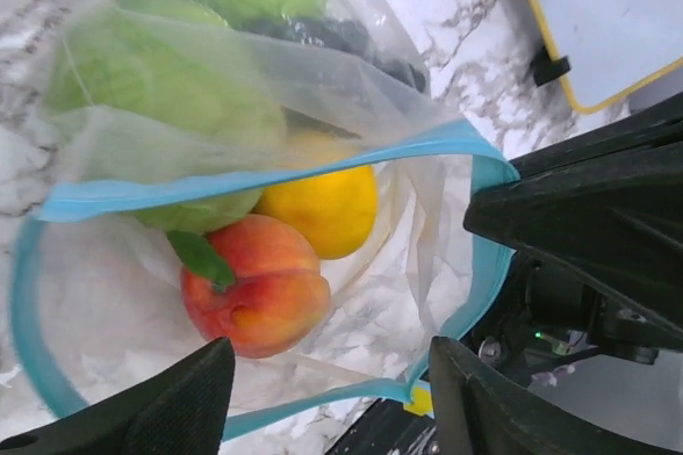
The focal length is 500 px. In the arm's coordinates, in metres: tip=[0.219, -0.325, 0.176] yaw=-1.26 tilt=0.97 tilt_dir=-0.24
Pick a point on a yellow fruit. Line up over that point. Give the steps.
Yellow fruit: pixel (324, 203)
Where the gripper would land: (181, 302)
Gap right in the image ~ 0.066 m
Gap up in the image ~ 0.049 m
Image right, in the arm's axes = (cos(yaw), sin(yaw)) = (cos(-1.26), sin(-1.26)) = (0.306, -0.952)
Image up, in the arm's axes = (-sin(yaw), cos(yaw)) = (0.952, 0.306)
Move = gap right * image right + gap up * image up = 0.066 * (0.306, -0.952) + 0.049 * (0.952, 0.306) = (0.067, -0.048) m
Target = tip + move = (0.219, -0.325) + (0.067, -0.048) = (0.286, -0.373) m
Length of the move = sqrt(0.067**2 + (-0.048)**2) = 0.082 m
Lined up already (within 0.02 m)? 0.082 >= 0.02, so no
